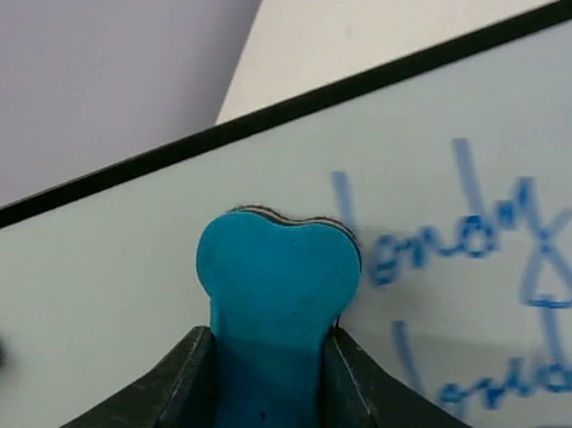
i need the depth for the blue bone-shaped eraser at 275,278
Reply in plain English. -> The camera is separated from the blue bone-shaped eraser at 275,278 by 134 millimeters.
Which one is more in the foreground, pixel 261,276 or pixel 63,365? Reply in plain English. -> Between pixel 261,276 and pixel 63,365, the one more in the foreground is pixel 261,276.
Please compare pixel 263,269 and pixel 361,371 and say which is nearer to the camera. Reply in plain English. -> Between pixel 263,269 and pixel 361,371, the lens is nearest to pixel 361,371.
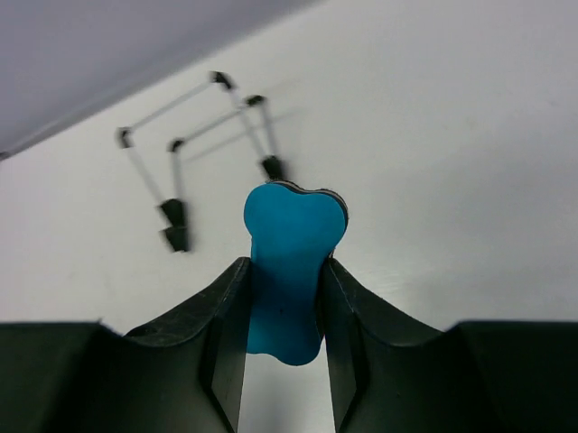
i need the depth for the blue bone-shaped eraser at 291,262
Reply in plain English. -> The camera is separated from the blue bone-shaped eraser at 291,262 by 135 millimeters.
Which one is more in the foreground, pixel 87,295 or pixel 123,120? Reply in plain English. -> Between pixel 87,295 and pixel 123,120, the one more in the foreground is pixel 87,295.
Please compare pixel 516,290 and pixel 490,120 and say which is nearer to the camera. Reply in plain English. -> Between pixel 516,290 and pixel 490,120, the lens is nearest to pixel 516,290.
